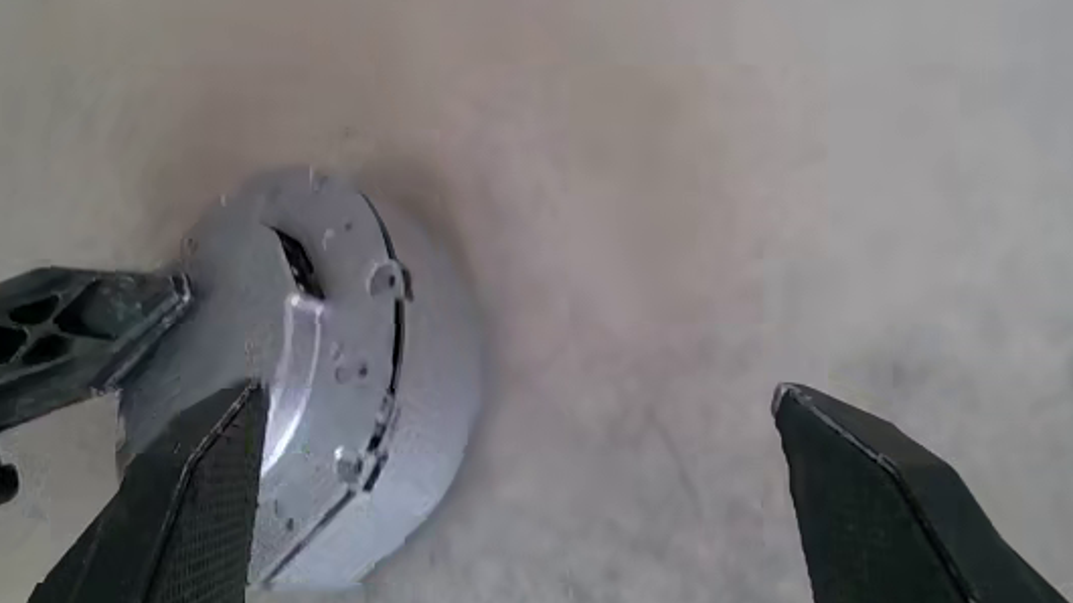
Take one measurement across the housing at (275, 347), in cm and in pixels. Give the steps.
Physical size ≈ 7.8 cm
Edges: (182, 261), (440, 499)
Apparent size = √((440 − 182)² + (499 − 261)²) = 351 px
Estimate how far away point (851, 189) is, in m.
0.145
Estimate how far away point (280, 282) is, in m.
0.161
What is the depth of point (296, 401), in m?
0.153
